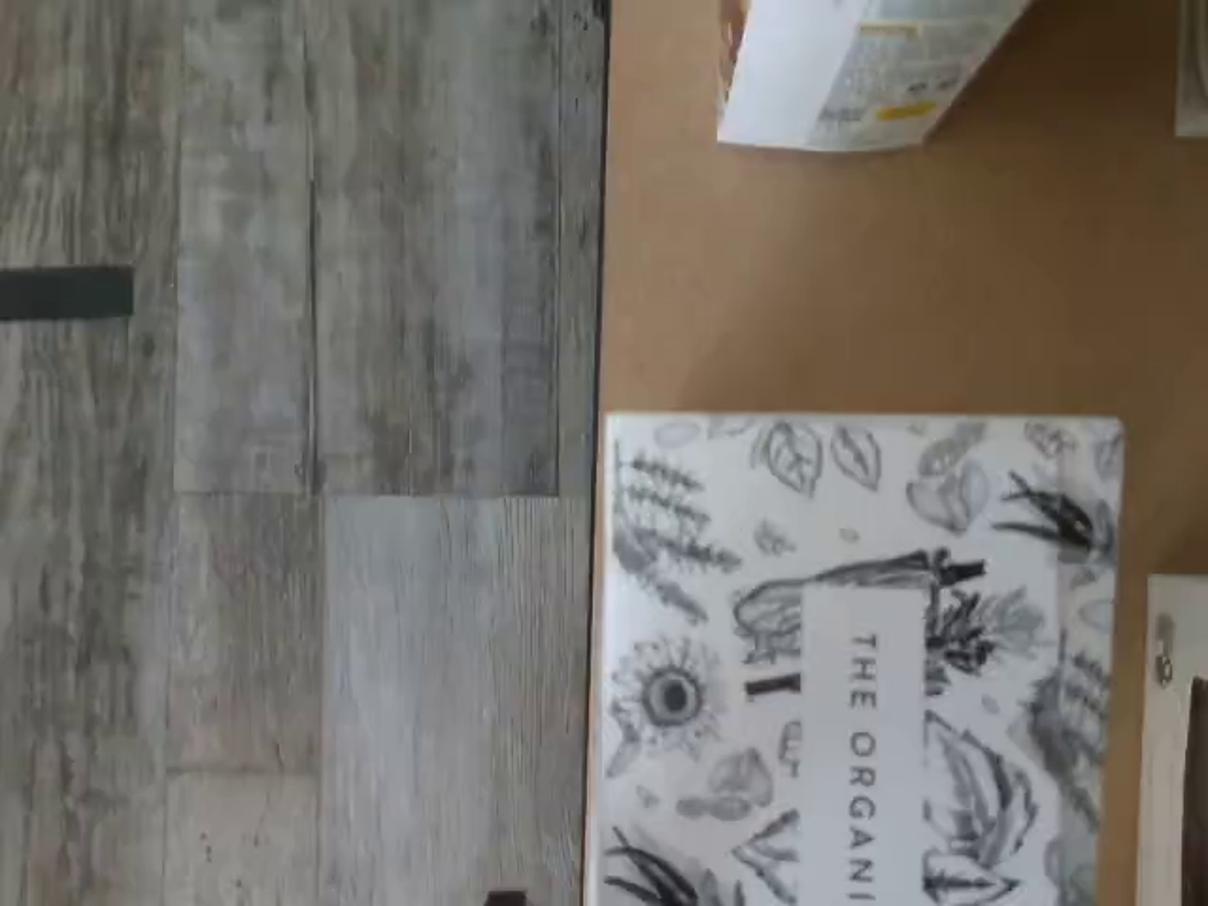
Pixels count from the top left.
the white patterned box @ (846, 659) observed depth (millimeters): 137
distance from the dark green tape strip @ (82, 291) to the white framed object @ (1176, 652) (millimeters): 367
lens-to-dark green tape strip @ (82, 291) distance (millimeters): 404
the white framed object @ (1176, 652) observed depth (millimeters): 295
